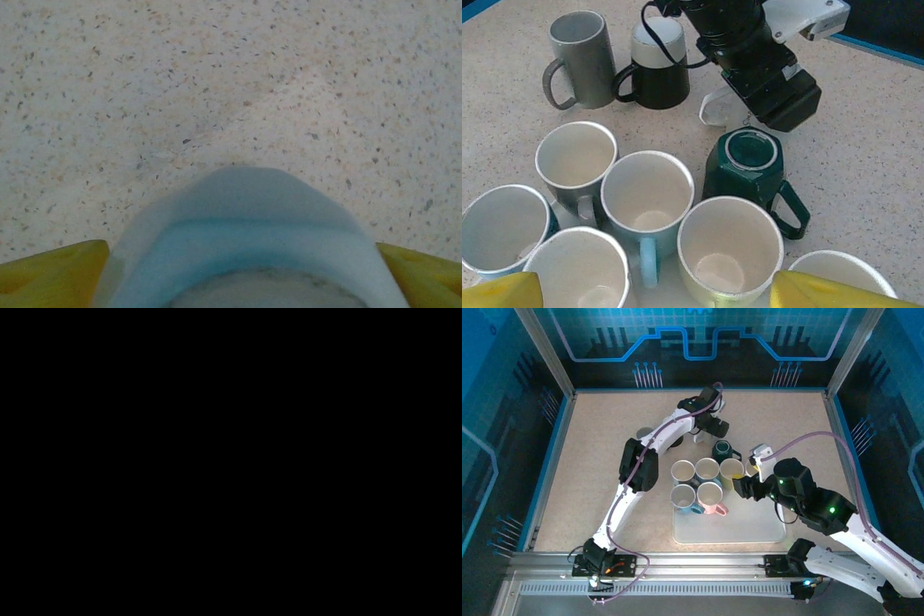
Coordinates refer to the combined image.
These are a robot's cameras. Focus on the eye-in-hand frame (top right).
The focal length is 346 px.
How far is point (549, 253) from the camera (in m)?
0.276
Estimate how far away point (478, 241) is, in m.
0.310
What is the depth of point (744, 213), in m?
0.294
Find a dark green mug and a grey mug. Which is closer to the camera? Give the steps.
Dark green mug: at (746, 166), depth ≈ 30.2 cm
Grey mug: at (581, 58), depth ≈ 44.1 cm
Compare the depths: 30.2 < 44.1
Closer: dark green mug
